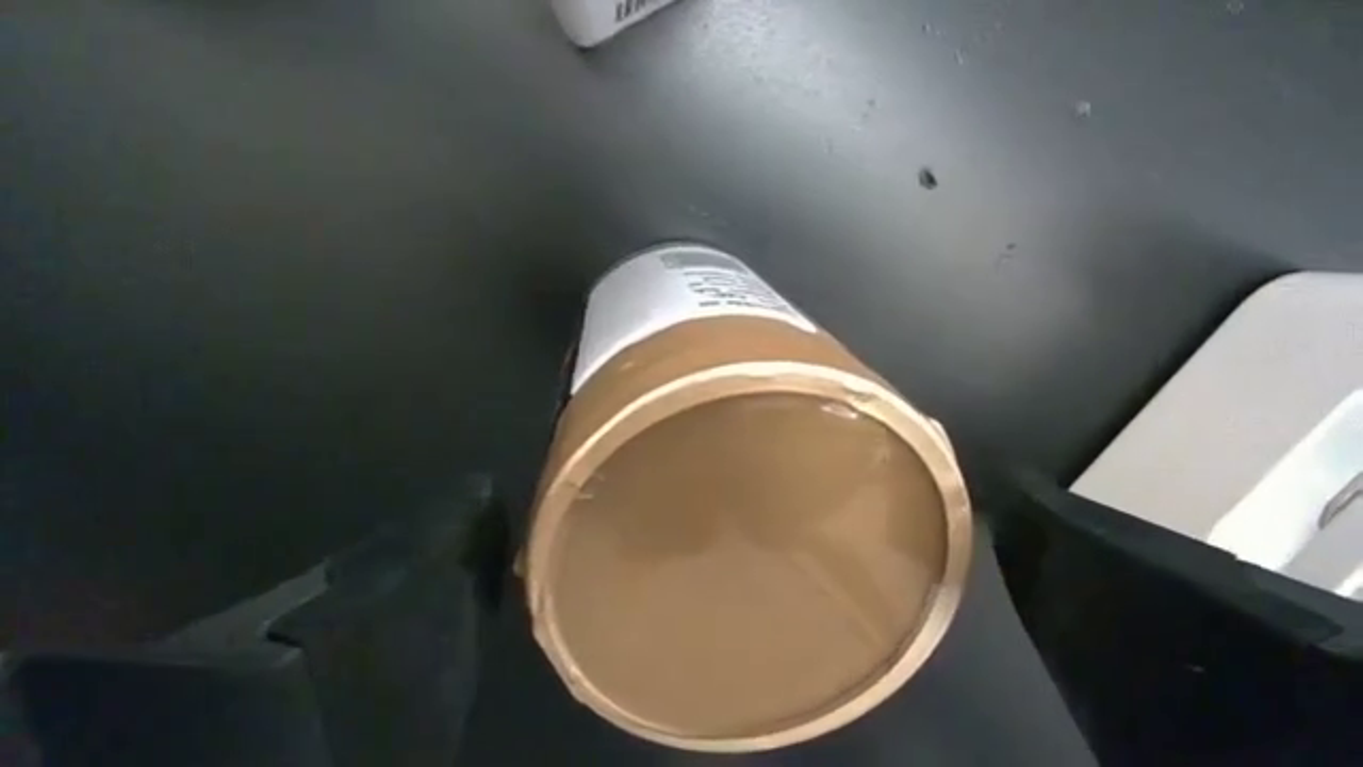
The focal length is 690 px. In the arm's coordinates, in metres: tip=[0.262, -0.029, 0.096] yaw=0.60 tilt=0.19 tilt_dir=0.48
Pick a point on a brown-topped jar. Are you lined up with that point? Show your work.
Brown-topped jar: pixel (746, 559)
Spot straight below the gripper: (751, 510)
Gap right in the picture ≈ -0.004 m
Gap up in the picture ≈ 0.000 m
Picture right, in the arm's axes = (cos(yaw), sin(yaw)) = (cos(0.60), sin(0.60)) = (0.825, 0.565)
Picture up, in the arm's axes = (-sin(yaw), cos(yaw)) = (-0.565, 0.825)
Move = gap right × picture right + gap up × picture up = -0.004 × (0.825, 0.565) + 0.000 × (-0.565, 0.825) = (-0.003, -0.002) m
Target = tip + move = (0.262, -0.029) + (-0.003, -0.002) = (0.259, -0.031) m
Length of the move = √((-0.003)² + (-0.002)²) = 0.004 m
Lined up (within 0.02 m)? 0.004 < 0.02, so yes
